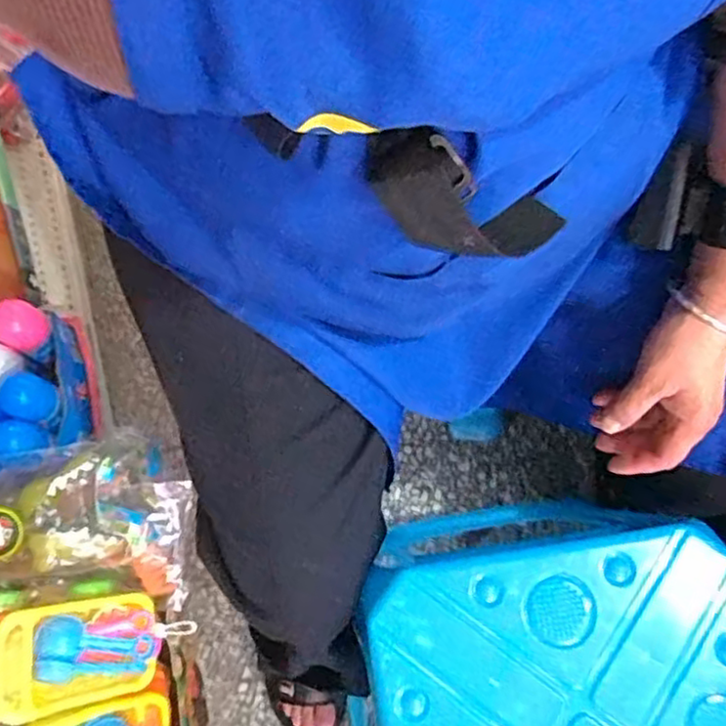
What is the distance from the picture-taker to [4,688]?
0.593 meters

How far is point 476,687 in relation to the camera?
1.591ft

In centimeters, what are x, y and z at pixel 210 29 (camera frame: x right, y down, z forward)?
(-4.4, -9.6, 20.1)

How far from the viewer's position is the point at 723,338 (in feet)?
1.436

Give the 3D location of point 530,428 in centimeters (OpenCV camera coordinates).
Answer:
(24.6, 9.6, 100.5)

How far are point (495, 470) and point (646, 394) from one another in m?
0.546

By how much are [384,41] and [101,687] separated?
0.653 meters

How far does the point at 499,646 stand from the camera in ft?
1.617

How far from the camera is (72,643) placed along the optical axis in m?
0.640

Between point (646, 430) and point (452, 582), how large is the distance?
0.180 m

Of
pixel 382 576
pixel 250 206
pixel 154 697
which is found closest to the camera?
pixel 250 206

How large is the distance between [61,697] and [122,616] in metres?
0.084

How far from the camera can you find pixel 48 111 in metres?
0.393

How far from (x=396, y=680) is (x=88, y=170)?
39.5 centimetres

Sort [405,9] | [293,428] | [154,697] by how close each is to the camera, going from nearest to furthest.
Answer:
[405,9]
[293,428]
[154,697]

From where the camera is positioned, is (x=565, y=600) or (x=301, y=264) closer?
(x=301, y=264)

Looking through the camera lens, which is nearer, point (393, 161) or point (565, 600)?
point (393, 161)

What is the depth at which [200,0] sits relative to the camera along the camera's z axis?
193mm

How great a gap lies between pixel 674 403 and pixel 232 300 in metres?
0.299

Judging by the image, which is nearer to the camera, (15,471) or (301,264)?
(301,264)

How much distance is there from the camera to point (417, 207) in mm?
291

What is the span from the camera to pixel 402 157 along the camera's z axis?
0.289 meters

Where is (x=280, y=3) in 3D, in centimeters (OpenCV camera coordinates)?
(-2.2, -9.9, 19.2)
